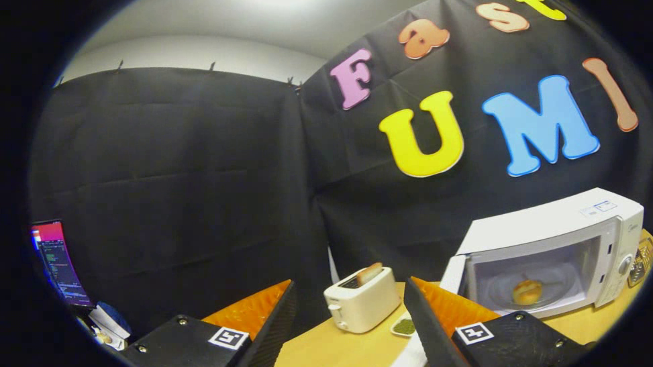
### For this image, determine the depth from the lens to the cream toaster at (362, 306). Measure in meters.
About 0.454m.

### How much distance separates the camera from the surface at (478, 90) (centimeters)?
About 52.4cm.

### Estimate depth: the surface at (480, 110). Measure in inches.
About 21.0in.

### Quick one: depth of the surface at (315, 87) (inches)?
About 45.3in.

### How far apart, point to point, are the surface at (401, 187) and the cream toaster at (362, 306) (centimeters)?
About 49.8cm.

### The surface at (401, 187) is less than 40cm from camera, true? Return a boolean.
False

